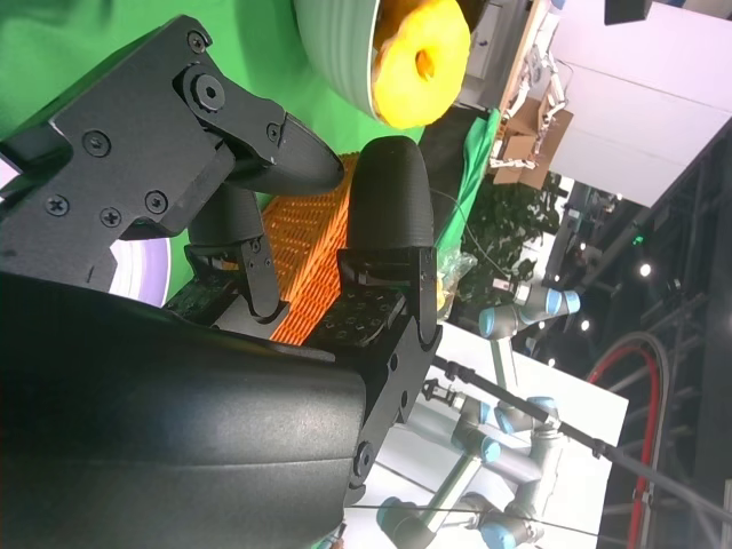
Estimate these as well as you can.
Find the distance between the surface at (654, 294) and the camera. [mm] Somewhere near 5672 mm.
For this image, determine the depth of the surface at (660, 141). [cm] That's 244.0 cm.
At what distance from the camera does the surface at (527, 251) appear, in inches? Estimated at 206.4 in.
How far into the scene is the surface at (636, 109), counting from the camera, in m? Looks like 2.359 m.
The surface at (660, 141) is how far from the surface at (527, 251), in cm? Roughly 285.2 cm.
